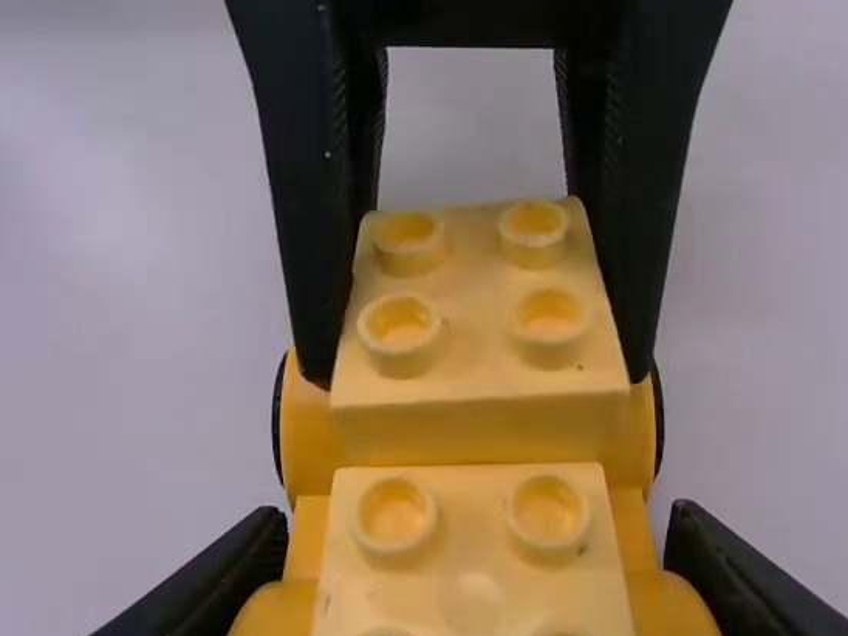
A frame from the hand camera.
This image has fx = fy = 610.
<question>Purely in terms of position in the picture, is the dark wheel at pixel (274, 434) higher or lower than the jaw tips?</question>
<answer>higher</answer>
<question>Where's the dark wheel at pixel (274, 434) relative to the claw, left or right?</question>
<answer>left</answer>
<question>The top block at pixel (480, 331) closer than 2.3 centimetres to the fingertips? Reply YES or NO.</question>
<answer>NO</answer>
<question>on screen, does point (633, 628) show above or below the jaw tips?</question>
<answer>below</answer>
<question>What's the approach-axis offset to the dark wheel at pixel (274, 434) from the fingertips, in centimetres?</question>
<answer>0.6</answer>
